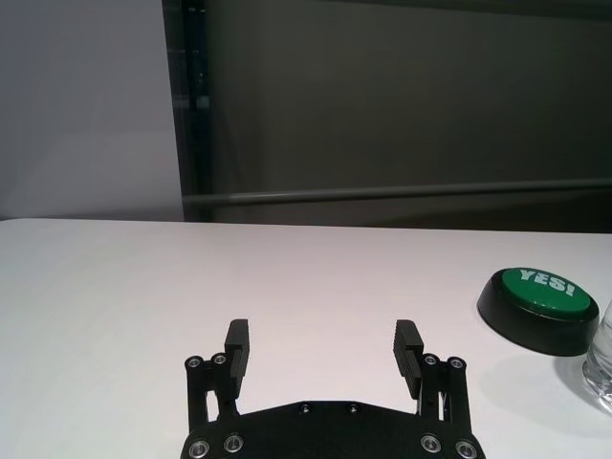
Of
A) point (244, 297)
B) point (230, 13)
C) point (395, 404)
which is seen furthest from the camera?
point (230, 13)

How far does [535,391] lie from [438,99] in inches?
19.24

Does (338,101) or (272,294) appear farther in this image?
(338,101)

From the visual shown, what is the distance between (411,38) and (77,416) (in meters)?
0.605

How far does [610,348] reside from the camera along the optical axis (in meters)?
0.233

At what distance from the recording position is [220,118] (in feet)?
1.795

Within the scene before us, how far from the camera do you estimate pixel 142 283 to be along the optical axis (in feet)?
1.119

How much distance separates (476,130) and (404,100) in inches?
6.01

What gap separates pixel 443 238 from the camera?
0.453 metres

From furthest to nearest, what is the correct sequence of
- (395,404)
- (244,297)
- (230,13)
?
(230,13) > (244,297) > (395,404)

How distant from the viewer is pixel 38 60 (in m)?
0.381

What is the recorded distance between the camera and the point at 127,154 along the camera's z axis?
0.437 meters

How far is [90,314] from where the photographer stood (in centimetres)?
29.9

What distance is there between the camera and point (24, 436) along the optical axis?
0.204 meters

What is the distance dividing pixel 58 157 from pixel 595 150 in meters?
0.880

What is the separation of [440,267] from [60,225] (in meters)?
0.438

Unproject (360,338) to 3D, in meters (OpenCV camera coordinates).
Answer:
(0.044, 0.083, 0.286)

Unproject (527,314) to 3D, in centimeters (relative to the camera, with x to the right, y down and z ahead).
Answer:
(16.7, 6.3, 27.6)

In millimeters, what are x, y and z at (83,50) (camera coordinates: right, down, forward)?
(-226, -184, 382)

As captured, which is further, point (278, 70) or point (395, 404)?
point (278, 70)

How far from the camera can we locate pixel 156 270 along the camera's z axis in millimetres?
362

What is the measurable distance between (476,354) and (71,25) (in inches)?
18.71

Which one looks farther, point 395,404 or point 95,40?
point 95,40
